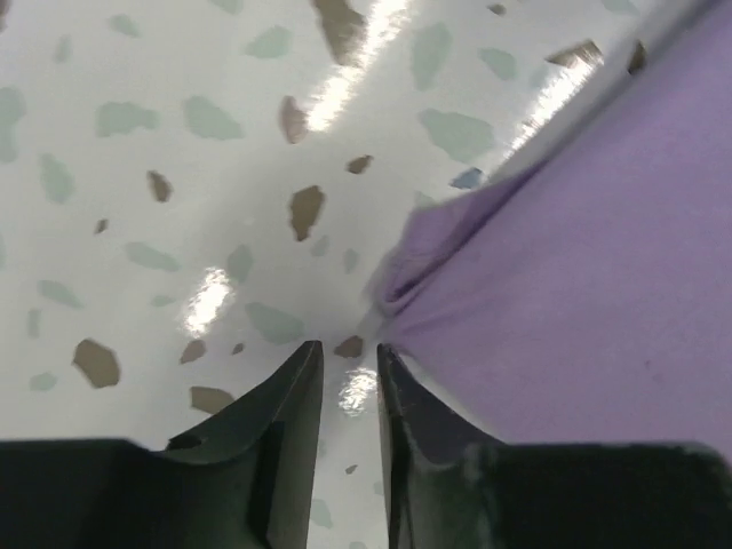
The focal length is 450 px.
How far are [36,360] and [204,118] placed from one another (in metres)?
0.103

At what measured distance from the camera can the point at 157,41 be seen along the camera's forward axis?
0.134m

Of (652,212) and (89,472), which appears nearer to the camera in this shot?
(89,472)

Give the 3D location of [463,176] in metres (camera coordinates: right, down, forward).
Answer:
(0.031, -0.035, 0.154)

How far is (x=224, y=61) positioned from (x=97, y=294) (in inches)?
3.46

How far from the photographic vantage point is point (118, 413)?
0.161 metres

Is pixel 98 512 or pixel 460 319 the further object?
pixel 460 319

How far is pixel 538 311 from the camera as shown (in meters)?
0.166

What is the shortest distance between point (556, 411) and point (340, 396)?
0.286 ft

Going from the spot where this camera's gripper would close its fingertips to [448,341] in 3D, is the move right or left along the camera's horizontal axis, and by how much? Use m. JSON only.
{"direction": "right", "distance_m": 0.036}

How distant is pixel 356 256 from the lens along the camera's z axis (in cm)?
15.7

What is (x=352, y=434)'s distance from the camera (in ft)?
0.567

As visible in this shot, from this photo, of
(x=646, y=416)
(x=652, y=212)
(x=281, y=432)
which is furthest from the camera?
(x=646, y=416)

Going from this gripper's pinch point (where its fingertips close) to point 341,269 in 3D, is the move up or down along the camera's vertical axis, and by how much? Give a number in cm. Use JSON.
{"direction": "up", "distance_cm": 2.7}

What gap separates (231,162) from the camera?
14.5cm

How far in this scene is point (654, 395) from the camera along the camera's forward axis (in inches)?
7.11

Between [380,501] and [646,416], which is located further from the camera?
[646,416]

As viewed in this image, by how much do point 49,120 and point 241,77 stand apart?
6.0cm

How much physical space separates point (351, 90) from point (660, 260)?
0.128 metres

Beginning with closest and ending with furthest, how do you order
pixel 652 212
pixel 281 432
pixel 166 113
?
pixel 281 432 < pixel 166 113 < pixel 652 212

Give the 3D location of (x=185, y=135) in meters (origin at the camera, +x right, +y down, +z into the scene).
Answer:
(-0.060, -0.045, 0.141)

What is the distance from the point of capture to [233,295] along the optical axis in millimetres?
155

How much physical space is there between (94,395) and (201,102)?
109mm

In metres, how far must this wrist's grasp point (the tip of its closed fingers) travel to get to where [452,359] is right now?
0.044

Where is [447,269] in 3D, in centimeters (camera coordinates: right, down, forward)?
(2.6, -0.3, 15.9)

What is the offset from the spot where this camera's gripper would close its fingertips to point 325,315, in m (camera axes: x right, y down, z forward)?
(-0.009, -0.011, 0.013)

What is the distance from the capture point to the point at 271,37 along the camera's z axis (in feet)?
0.450
